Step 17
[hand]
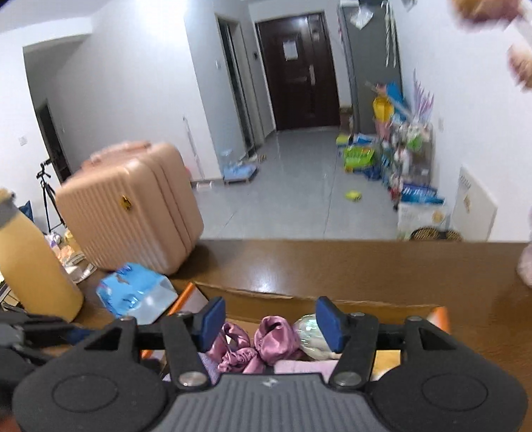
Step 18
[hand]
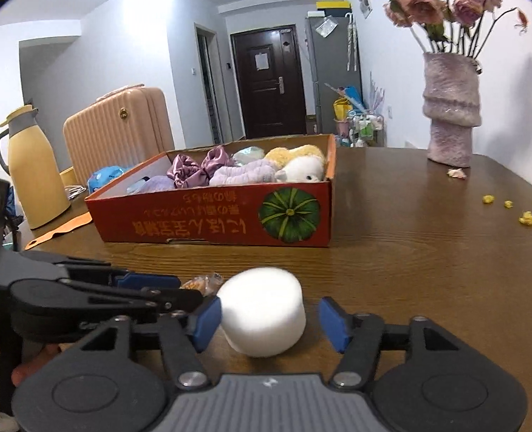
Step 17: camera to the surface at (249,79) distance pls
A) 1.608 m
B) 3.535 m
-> B)
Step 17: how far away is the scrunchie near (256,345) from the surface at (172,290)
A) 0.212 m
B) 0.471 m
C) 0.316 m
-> A)
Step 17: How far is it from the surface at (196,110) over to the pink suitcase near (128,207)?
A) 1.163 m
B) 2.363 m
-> B)
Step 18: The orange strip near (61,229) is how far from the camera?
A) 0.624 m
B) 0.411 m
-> B)
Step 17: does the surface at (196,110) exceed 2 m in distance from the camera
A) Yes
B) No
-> A)
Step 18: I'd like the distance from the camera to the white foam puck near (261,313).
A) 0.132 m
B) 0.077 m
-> A)
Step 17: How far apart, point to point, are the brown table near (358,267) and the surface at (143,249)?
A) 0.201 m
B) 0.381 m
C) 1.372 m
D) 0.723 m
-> B)
